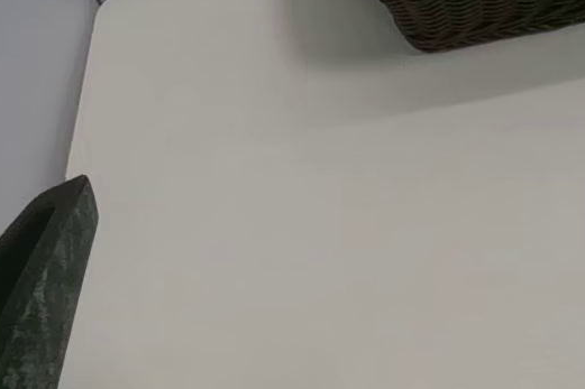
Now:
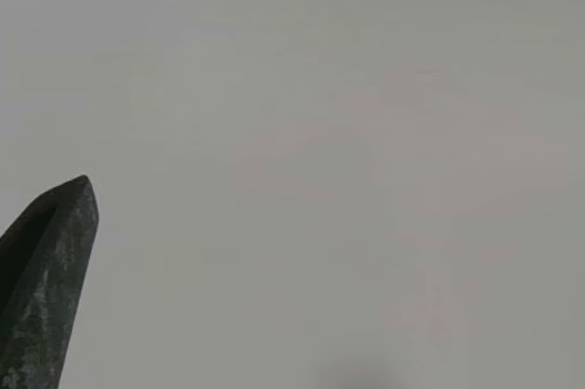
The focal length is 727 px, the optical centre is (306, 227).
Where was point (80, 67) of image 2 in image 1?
[222, 304]
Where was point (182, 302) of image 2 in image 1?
out of view
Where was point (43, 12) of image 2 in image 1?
[178, 239]
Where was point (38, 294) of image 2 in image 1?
on the gripper
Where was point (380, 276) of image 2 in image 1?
out of view
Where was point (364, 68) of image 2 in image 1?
[442, 278]
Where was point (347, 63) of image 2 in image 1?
[428, 273]
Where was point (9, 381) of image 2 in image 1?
on the gripper
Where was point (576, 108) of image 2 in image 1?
out of view
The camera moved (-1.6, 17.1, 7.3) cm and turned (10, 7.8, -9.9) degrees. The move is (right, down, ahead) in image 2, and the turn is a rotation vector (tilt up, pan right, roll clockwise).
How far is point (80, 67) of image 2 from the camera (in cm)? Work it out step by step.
Same point in image 1: (222, 304)
Lens distortion: small
Without the rotation = (222, 304) rotated by (-10, -7.8, 9.9) degrees = (91, 414)
Shift in y = 414 - 67 = 347 px
Pixels from centre = 414 - 227 = 187 px
Depth = (focal length · move down - pixels from centre · move ahead) / shift = (727 · 17.1 - 187 · 7.3) / 347 = (12431.7 - 1365.1) / 347 = 11066.6 / 347 = 31.9 cm
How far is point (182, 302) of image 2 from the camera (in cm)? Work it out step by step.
Same point in image 1: out of view, so can't triangulate
Depth ≈ 22.4 cm
